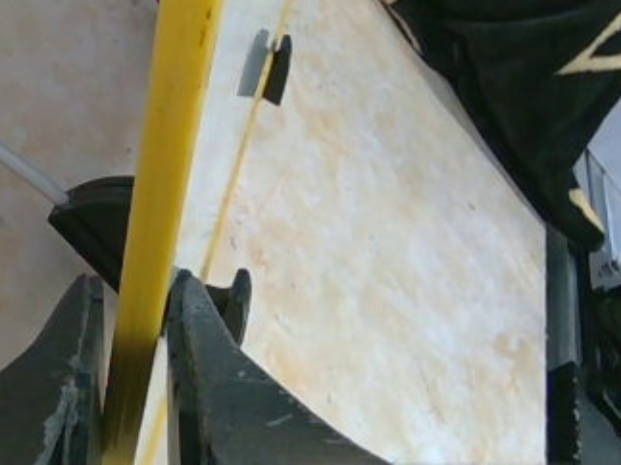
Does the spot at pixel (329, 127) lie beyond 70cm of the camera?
no
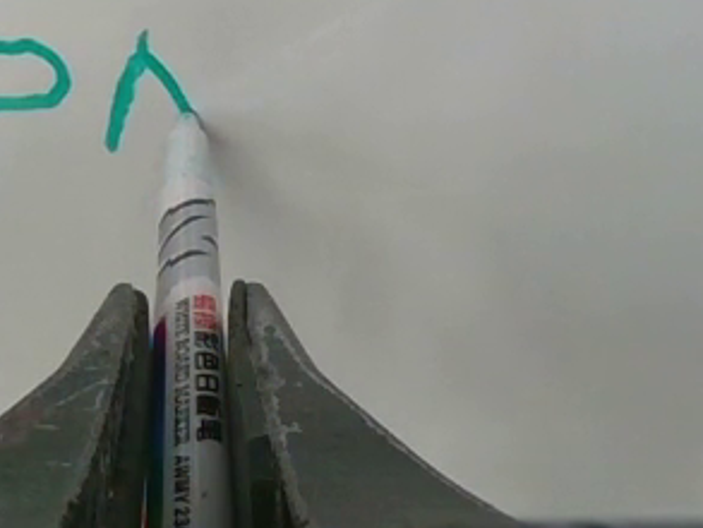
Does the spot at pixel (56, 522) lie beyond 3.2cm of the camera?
yes
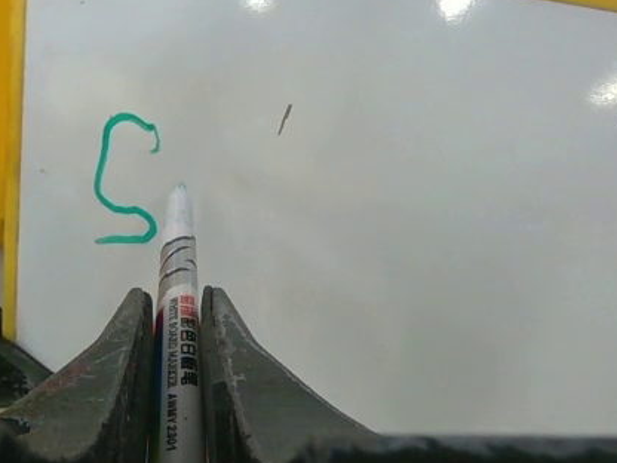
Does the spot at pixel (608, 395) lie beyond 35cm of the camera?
no
